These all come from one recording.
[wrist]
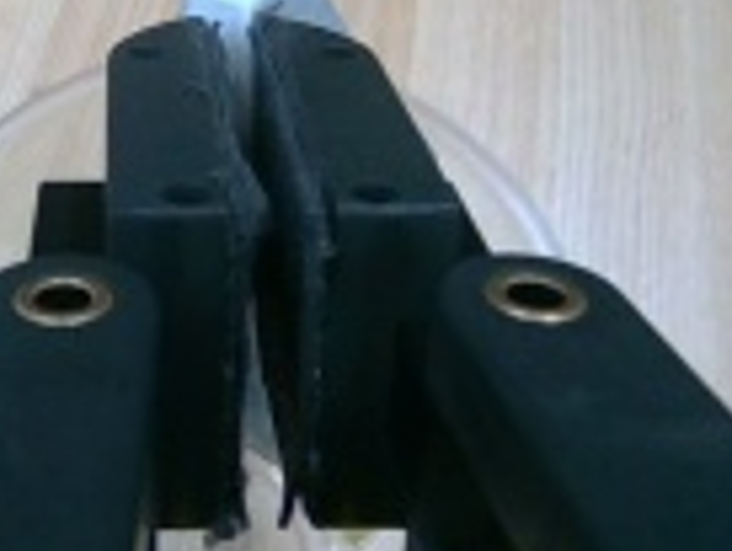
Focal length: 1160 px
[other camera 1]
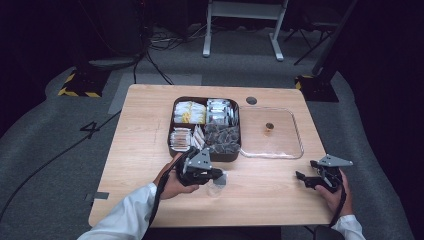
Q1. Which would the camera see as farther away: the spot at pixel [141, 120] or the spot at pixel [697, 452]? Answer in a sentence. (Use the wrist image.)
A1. The spot at pixel [141, 120], it's more distant.

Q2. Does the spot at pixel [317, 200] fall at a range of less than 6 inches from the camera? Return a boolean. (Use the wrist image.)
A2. true

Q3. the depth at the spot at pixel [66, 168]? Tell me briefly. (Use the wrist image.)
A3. Maybe 9.1 inches.

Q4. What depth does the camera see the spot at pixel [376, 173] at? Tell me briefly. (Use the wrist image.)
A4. 3.6 inches, roughly.

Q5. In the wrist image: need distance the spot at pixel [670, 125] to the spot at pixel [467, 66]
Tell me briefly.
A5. Around 1.7 inches.

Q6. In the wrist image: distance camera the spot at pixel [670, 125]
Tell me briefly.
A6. Estimated at 10.1 inches.

